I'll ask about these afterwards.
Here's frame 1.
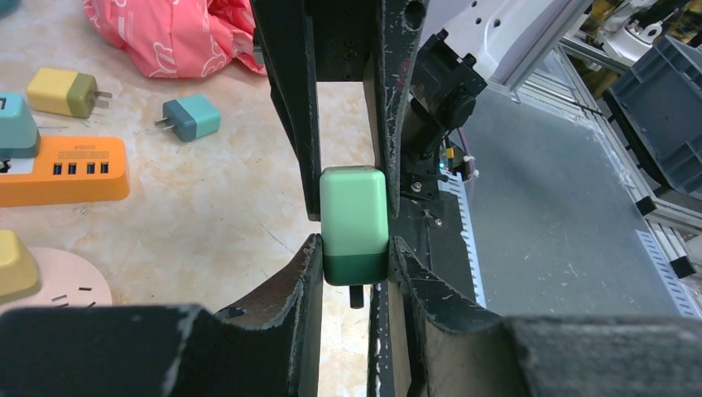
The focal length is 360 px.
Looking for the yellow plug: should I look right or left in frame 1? Left.
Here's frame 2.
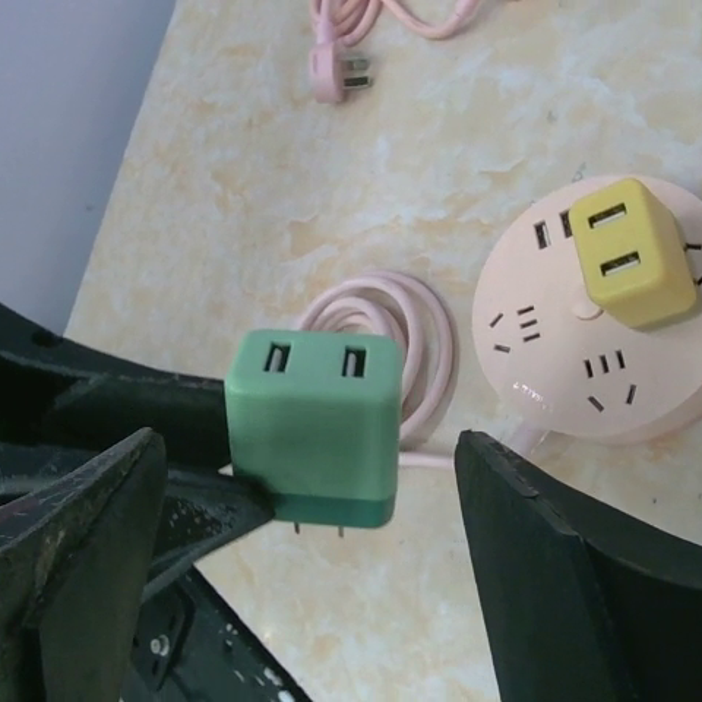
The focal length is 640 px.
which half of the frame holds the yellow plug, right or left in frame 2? Right.
